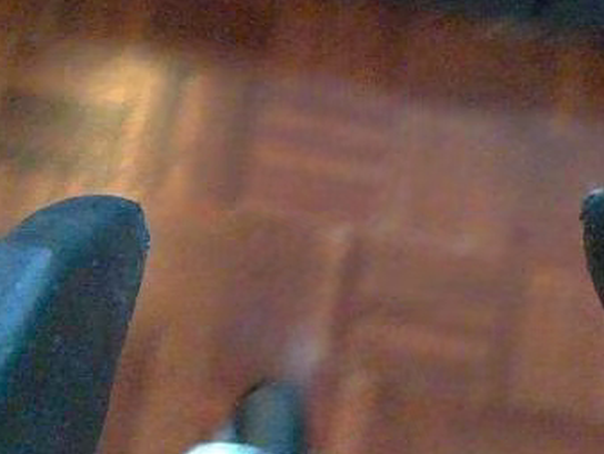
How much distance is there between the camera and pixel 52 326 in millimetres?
73

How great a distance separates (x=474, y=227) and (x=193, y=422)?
1.043ft

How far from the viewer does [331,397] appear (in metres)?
0.686

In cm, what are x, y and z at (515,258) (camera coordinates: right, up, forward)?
(19.9, -2.9, 66.6)

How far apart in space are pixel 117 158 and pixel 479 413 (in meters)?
0.417

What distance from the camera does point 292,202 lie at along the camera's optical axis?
0.681m

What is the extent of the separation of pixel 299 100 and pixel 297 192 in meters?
0.086

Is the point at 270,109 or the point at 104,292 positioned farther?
the point at 270,109

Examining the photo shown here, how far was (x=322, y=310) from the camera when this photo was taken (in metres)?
0.683

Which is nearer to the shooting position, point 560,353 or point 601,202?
point 601,202

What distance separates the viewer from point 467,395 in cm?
67.6

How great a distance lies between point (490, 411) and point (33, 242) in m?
0.651

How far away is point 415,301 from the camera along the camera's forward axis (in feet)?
2.219

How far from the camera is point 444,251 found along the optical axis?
672mm

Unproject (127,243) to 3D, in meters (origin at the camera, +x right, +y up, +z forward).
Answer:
(-0.023, -0.002, 0.097)

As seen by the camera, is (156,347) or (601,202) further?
(156,347)

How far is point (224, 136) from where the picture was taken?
68.7cm

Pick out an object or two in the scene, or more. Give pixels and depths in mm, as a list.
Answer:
- parquet floor [369, 201]: 676 mm
